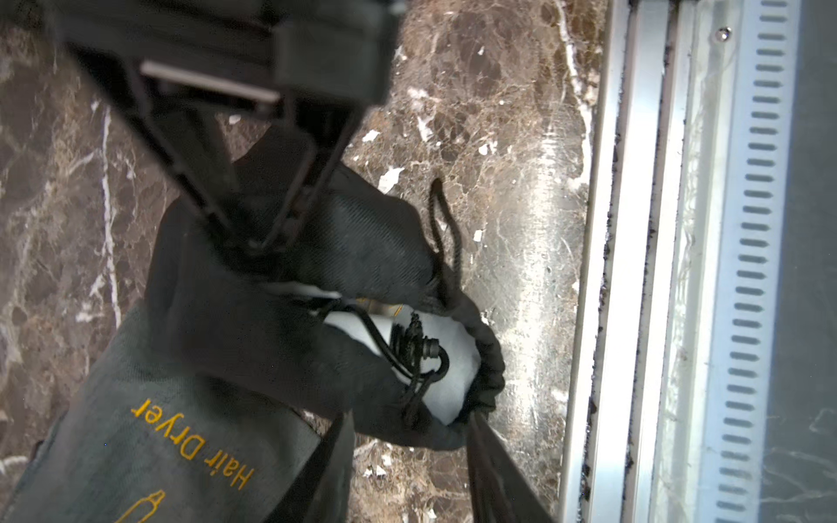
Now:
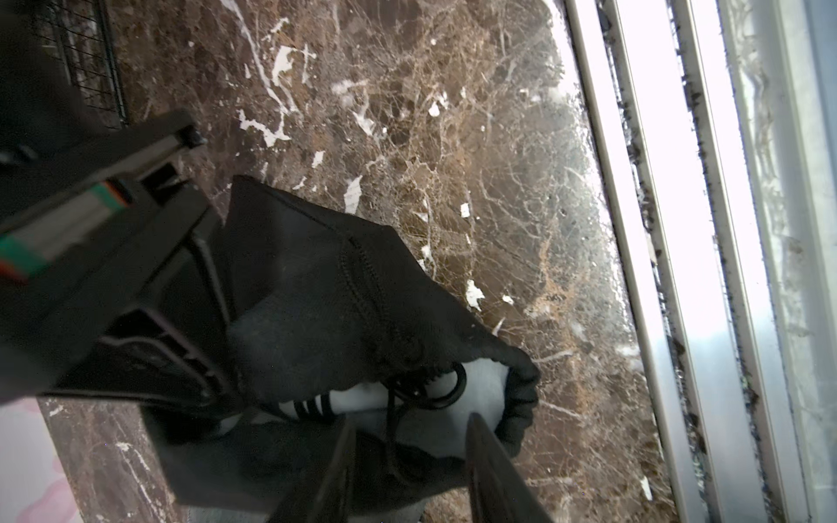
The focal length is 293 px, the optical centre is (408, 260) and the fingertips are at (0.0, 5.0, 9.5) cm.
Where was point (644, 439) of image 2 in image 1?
[549, 473]
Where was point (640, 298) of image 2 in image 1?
[580, 359]
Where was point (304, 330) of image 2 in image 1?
[377, 236]
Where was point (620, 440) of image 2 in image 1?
[531, 470]
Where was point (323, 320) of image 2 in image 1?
[393, 238]
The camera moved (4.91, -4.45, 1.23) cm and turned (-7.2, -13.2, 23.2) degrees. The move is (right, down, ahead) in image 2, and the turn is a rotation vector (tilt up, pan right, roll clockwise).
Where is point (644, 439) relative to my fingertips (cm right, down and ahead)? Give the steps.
Match in image 1: (549, 473)
Lens distortion: small
Without the rotation = (549, 473) rotated by (7.2, 13.2, -23.2) degrees = (707, 363)
Parallax in y = 363 - 439 = -76 px
Pixels from centre = 363 - 260 = 103 px
Depth = (focal length × move down - pixels from centre × move ahead) / parallax = (293 × (-4.45) - 103 × 1.23) / (-76) = (-1303.85 - 126.69) / (-76) = -1430.54 / (-76) = 18.8 cm
Right of the camera ≈ 15.2 cm
Down from the camera ≈ 10.8 cm
From the fingertips = (right, down, depth) - fingertips = (15.2, 10.8, 18.8) - (0.0, 5.0, 9.5) = (15.2, 5.8, 9.3) cm
Between the fingers? no
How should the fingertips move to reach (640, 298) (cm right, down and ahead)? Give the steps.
Match in image 1: (580, 359)
Lens distortion: small, but non-square pixels can throw off triangulation
Depth by eye ≈ 17.6 cm
Right of the camera ≈ 14.0 cm
Down from the camera ≈ 2.1 cm
From the fingertips = (right, down, depth) - fingertips = (14.0, 2.1, 17.6) - (0.0, 5.0, 9.5) = (14.0, -2.9, 8.1) cm
Between the fingers? no
